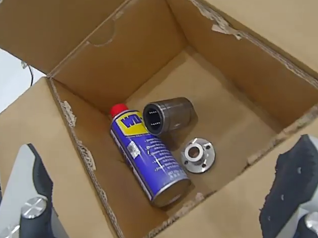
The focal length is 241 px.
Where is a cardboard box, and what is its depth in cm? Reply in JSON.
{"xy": [304, 1], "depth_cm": 21.6}
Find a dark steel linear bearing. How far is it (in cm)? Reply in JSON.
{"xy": [170, 114], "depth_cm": 36.0}
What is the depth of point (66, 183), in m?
0.27
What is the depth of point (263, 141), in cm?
35.2
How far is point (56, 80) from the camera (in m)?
0.38
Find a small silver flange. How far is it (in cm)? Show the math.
Pixel: (198, 155)
Edges: (186, 144), (209, 167)
Span in the image = sqrt((209 - 186)^2 + (167 - 144)^2) = 33 px
True span: about 5.0 cm
Distance = focal length * true span / span in the image = 241 * 5.0 / 33 = 36.5 cm
